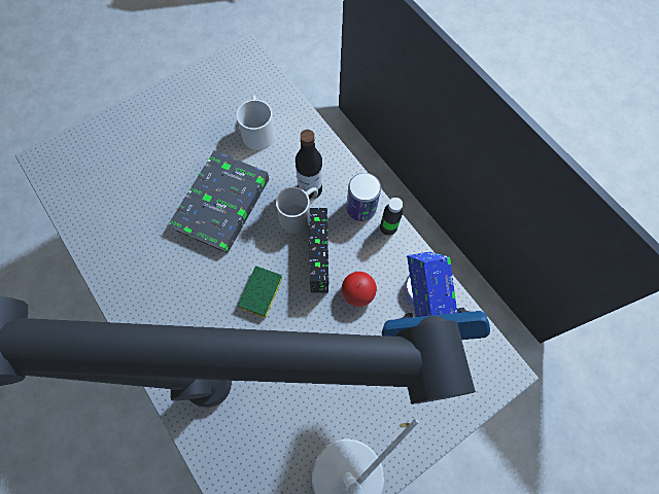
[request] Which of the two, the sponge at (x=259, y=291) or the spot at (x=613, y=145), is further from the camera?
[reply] The spot at (x=613, y=145)
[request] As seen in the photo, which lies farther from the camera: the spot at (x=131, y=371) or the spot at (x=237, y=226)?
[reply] The spot at (x=237, y=226)
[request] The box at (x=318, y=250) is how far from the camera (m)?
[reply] 1.065 metres
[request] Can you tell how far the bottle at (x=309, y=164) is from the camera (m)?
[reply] 1.064 metres
